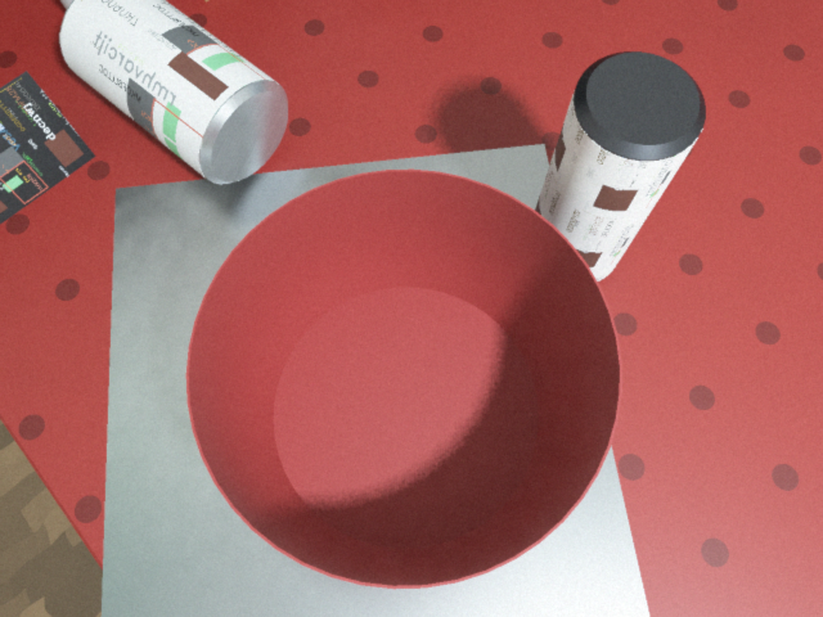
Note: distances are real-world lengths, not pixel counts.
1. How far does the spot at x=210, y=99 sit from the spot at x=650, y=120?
About 0.218 metres.
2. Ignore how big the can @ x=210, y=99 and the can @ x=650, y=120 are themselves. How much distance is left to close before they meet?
About 0.151 metres.
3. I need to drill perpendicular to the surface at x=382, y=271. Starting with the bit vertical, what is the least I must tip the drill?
About 67°.
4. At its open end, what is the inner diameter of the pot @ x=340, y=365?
About 0.171 metres.
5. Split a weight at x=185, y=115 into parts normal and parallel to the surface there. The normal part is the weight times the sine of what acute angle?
About 50°.
